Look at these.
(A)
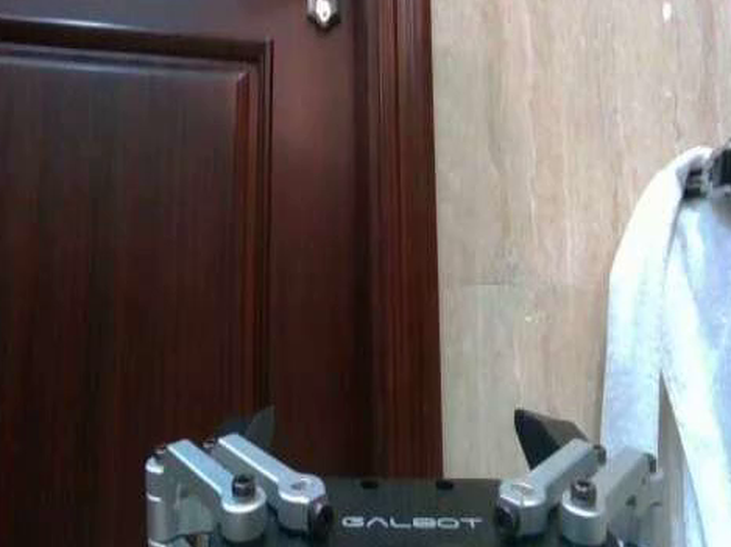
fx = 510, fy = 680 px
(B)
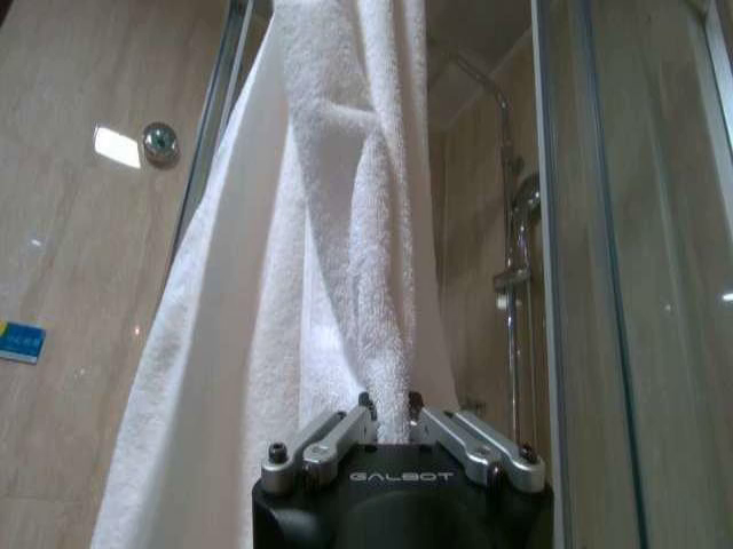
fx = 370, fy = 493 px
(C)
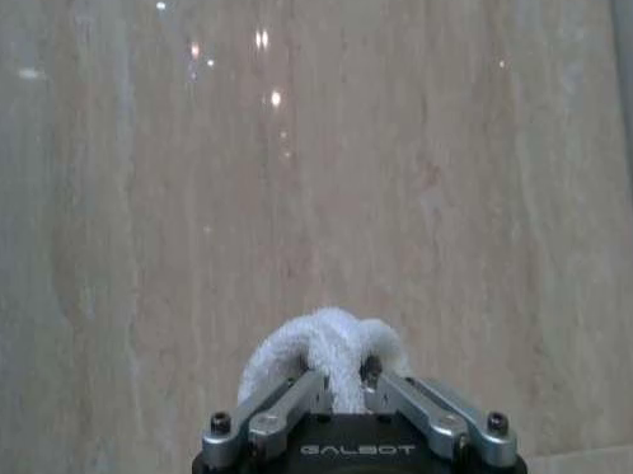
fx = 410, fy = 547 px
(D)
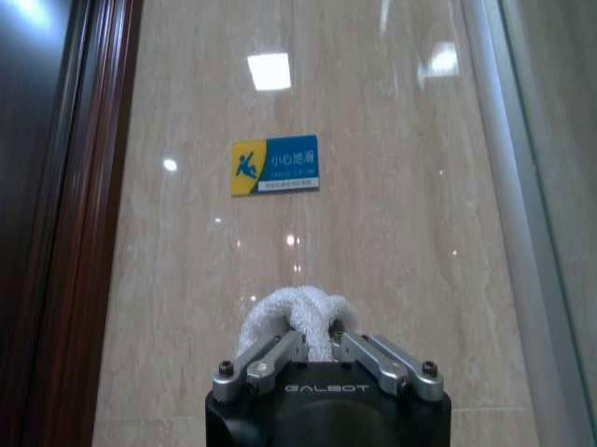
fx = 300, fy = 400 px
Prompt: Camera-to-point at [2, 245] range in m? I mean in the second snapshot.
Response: 0.836 meters

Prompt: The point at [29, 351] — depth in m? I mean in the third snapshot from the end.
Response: 0.810 meters

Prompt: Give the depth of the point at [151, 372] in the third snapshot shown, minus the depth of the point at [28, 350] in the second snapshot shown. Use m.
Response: -0.523 meters

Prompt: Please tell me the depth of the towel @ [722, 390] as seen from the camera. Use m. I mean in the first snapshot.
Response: 0.497 meters

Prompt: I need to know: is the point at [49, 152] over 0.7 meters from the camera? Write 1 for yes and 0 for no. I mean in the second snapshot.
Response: 1

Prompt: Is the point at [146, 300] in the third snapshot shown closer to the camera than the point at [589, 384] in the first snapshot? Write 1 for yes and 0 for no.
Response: 1

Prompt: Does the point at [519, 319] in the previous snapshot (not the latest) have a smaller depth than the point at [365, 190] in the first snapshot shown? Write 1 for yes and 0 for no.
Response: 1

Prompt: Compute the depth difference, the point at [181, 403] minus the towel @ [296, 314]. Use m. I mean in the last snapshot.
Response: 0.171 meters

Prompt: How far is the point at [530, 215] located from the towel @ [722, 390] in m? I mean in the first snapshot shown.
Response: 0.233 meters

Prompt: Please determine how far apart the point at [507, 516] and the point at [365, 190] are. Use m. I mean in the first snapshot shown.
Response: 0.513 meters

